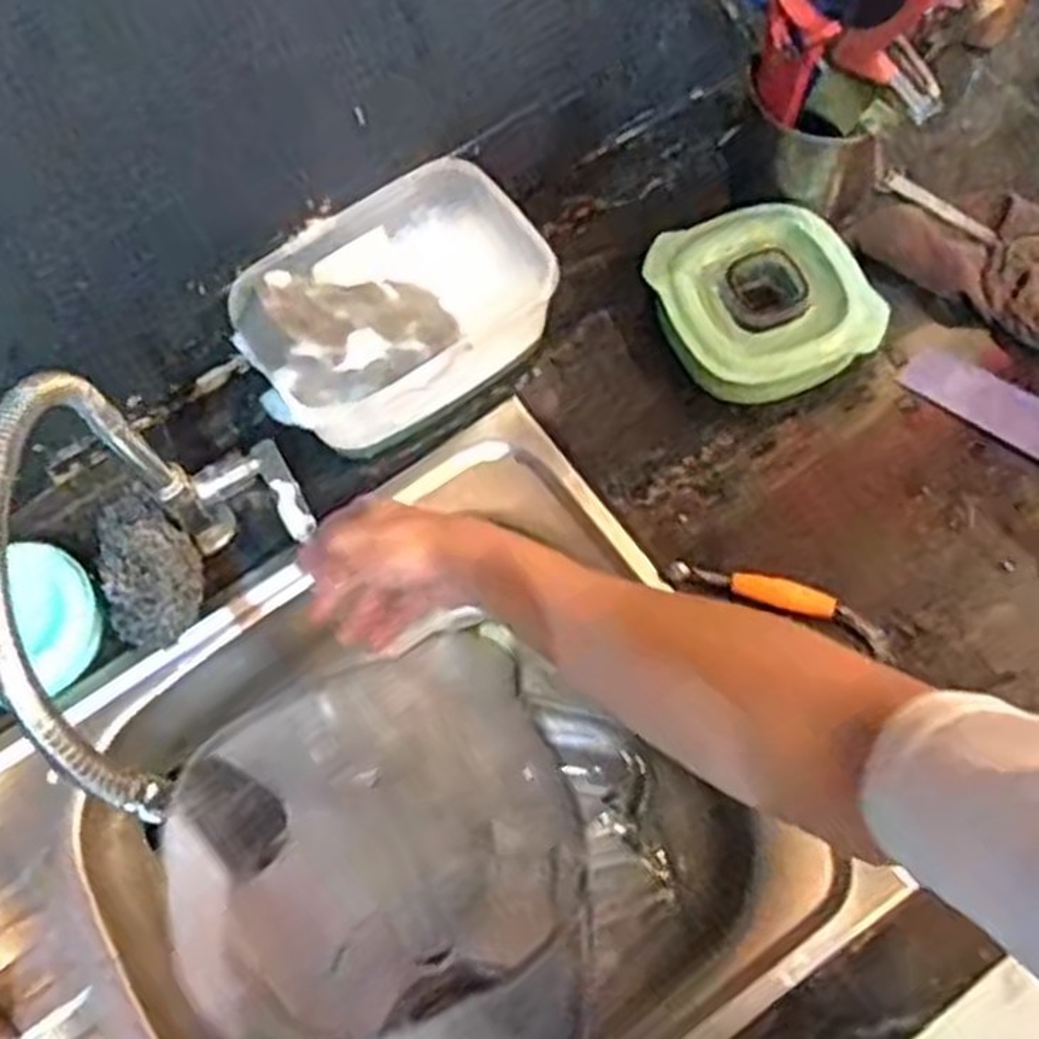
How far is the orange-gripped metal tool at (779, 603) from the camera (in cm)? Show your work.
Opposite edges: (668, 565), (890, 643)
Real span across the line of sight ≈ 15.1 cm
Span in pixels = √((890 - 668)² + (643 - 565)²) = 235 px
Focal length ≈ 1050 px
Distance = focal length · real span / span in pixels = 1050 · 15.1 / 235 = 67.5 cm
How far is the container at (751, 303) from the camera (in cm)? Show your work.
Opposite edges: (670, 346), (853, 254)
Real span across the line of sight ≈ 14.3 cm
Span in pixels = √((853 - 670)² + (346 - 254)²) = 205 px
Distance = focal length · real span / span in pixels = 1050 · 14.3 / 205 = 73.2 cm
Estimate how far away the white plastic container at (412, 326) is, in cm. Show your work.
Opposite edges: (266, 405), (540, 233)
Real span across the line of sight ≈ 21.9 cm
Span in pixels = √((540 - 266)² + (405 - 233)²) = 324 px
Distance = focal length · real span / span in pixels = 1050 · 21.9 / 324 = 71.0 cm
